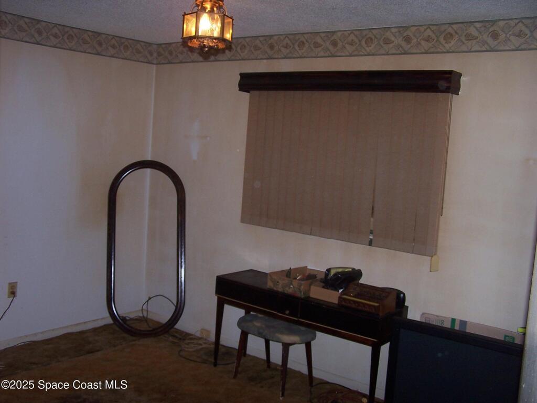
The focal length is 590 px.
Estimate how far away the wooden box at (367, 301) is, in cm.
370.4
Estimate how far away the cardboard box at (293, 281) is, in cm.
404.5
